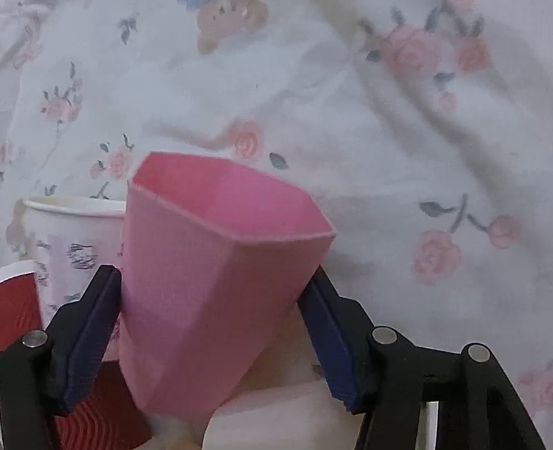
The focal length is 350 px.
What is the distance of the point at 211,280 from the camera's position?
8.6 centimetres

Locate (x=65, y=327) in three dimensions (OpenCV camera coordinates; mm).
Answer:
(-51, 28, 72)

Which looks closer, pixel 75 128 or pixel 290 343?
pixel 290 343

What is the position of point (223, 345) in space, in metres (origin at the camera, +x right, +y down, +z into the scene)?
(-0.015, 0.036, 0.098)

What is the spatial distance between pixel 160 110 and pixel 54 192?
0.109m

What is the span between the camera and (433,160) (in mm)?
122

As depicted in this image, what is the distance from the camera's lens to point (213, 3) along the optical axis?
0.503ft

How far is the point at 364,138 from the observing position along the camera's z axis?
0.133 metres

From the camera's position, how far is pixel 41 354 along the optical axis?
0.062 m

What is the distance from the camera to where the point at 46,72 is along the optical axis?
210mm

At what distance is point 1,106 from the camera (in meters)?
0.233

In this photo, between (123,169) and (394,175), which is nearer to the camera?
(394,175)

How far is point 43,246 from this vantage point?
11.3 cm

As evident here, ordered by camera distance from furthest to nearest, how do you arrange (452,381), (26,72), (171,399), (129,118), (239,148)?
1. (26,72)
2. (129,118)
3. (239,148)
4. (171,399)
5. (452,381)

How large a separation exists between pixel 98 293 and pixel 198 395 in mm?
51

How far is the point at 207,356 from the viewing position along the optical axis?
9.8 cm

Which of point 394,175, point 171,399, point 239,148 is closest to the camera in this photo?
point 171,399

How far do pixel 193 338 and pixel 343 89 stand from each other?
110 mm

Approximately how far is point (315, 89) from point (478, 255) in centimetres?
9.6

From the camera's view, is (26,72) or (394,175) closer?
(394,175)

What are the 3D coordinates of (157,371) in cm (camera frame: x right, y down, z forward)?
(-3.7, 5.0, 10.2)

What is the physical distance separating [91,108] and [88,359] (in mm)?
179
